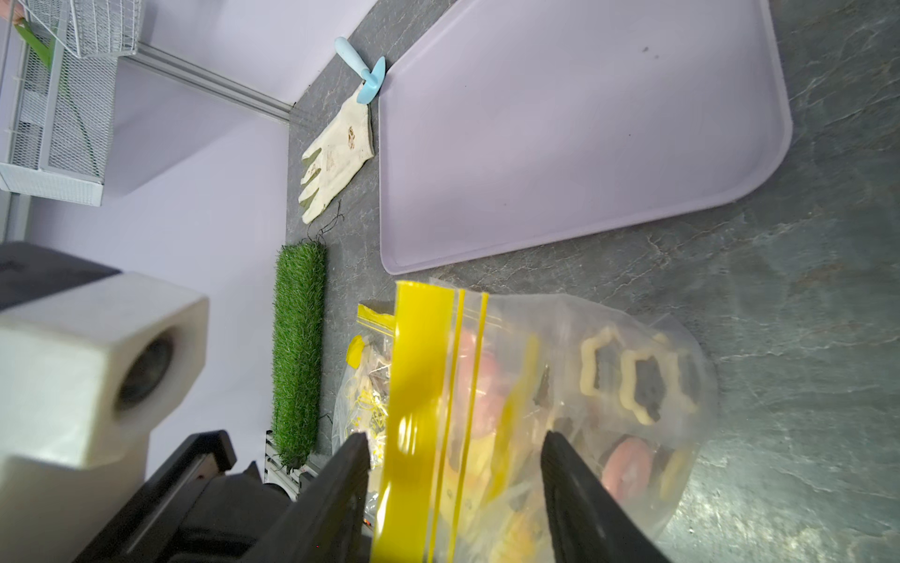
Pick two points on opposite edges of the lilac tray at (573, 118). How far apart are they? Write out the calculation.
Actual size ≈ 39.7 cm
Edges: (379, 147), (779, 64)
Apparent size = √((779 − 379)² + (147 − 64)²) = 409 px
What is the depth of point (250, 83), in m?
0.708
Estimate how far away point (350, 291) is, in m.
0.496
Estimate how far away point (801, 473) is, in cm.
16.4
